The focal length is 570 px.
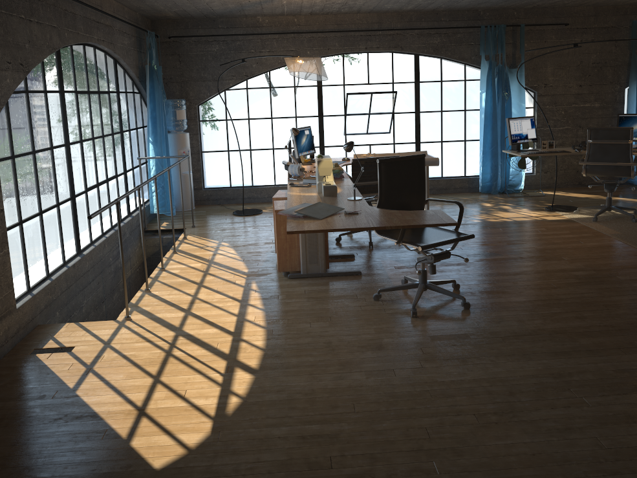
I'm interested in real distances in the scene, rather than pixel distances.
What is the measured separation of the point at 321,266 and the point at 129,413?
2152mm

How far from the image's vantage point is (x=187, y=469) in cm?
242

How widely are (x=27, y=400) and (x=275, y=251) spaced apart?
110 inches

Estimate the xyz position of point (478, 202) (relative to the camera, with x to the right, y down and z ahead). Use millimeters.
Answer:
(2069, -470, 7369)

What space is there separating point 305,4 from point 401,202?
11.4 ft

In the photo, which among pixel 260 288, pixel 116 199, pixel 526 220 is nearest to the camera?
pixel 116 199

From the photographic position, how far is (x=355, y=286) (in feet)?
14.6

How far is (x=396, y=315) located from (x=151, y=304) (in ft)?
5.88

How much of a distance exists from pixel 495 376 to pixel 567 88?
6.09 meters

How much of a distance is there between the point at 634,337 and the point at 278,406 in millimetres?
2128

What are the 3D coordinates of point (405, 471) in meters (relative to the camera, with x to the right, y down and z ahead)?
(0.34, 0.91, 2.35)

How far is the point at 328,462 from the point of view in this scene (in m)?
2.43

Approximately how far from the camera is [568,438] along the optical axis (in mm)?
2508

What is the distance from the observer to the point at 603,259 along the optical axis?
4859 millimetres

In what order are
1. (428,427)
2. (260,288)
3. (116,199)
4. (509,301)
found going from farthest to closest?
1. (260,288)
2. (509,301)
3. (116,199)
4. (428,427)

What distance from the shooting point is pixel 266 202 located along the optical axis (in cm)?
798

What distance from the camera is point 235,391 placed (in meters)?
3.00

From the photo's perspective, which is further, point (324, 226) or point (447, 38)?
point (447, 38)

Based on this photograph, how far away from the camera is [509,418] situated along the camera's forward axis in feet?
8.75

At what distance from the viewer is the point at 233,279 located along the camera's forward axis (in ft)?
15.5

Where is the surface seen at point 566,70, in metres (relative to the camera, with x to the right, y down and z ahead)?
(3.46, -2.33, 7.73)

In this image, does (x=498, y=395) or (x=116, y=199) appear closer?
(x=498, y=395)

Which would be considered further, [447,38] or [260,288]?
[447,38]
